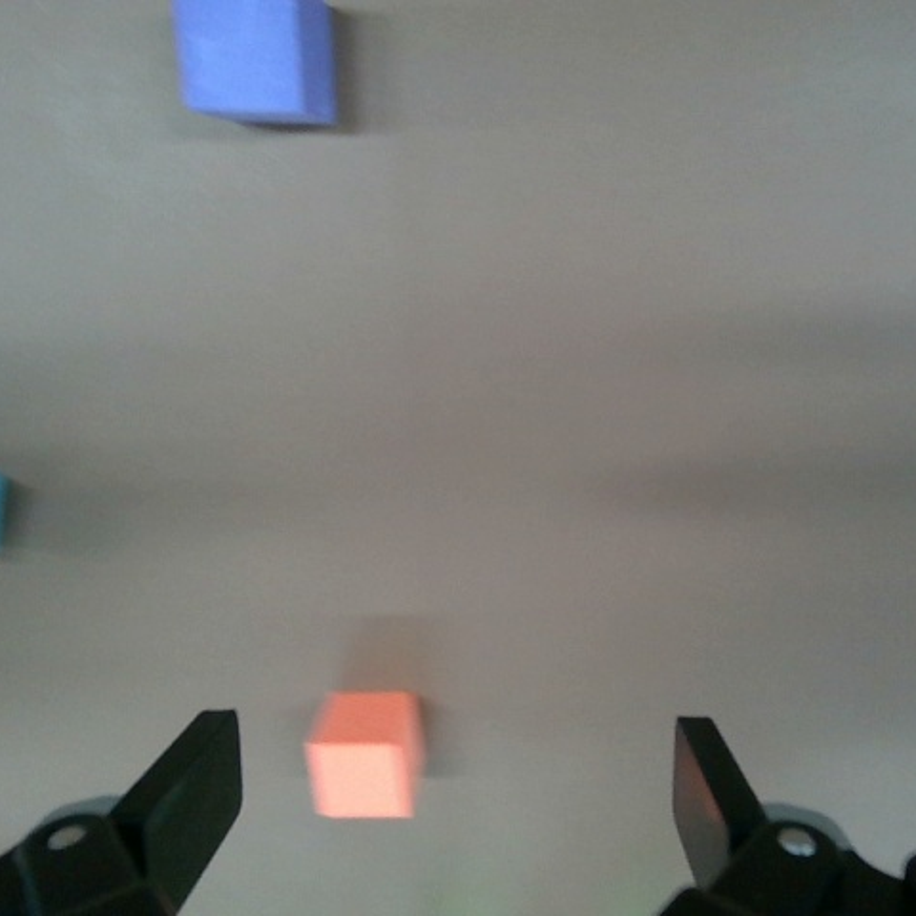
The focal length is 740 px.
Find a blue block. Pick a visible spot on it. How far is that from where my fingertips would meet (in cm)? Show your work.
Where the fingertips would meet: pixel (463, 729), depth ≈ 16.4 cm
Blue block: pixel (254, 58), depth ≈ 35.9 cm
Forward = object depth - fingertip depth = 35.9 - 16.4 = 19.5 cm
Right of the fingertips ≈ -11.5 cm
Down from the fingertips ≈ -25.7 cm
Distance = √(forward² + right² + down²) = √(19.5² + (-11.5)² + (-25.7)²) = 34.2 cm
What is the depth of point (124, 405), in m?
0.484
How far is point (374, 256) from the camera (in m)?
0.447
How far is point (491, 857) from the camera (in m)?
0.605
